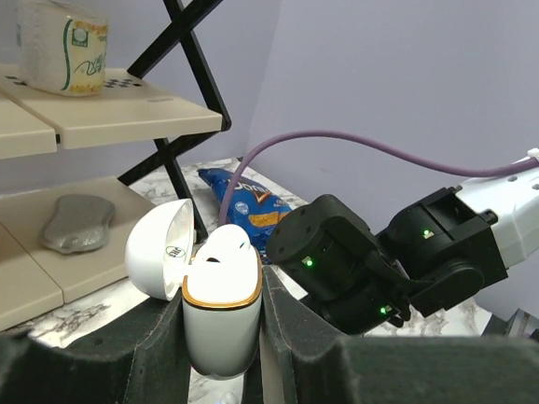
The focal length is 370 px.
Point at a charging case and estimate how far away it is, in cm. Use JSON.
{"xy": [218, 285], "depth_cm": 10.0}
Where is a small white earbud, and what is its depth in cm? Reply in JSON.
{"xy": [228, 400], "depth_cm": 40.6}
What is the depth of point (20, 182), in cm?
63.0
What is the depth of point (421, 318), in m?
0.61
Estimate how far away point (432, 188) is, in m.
0.74
